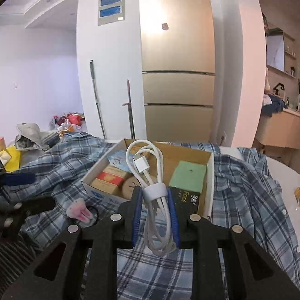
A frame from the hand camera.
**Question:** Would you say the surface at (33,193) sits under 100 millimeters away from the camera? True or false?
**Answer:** false

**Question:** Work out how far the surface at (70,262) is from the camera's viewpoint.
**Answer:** approximately 39 millimeters

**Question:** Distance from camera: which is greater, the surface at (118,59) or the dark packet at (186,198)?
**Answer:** the surface at (118,59)

